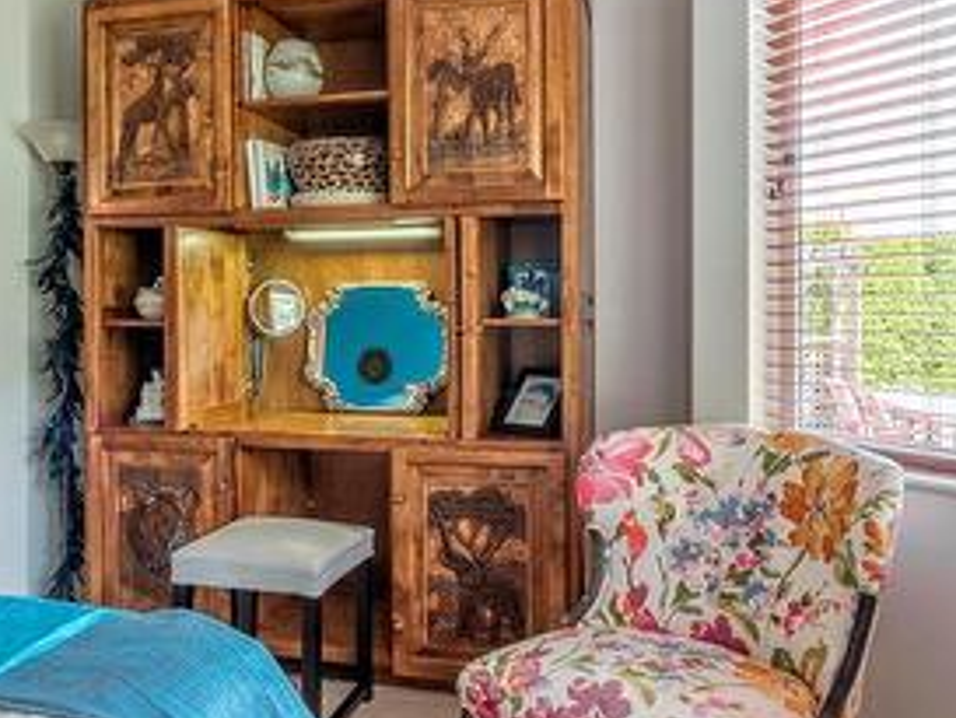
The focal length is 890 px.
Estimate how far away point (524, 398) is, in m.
2.761
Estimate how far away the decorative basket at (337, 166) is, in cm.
274.8
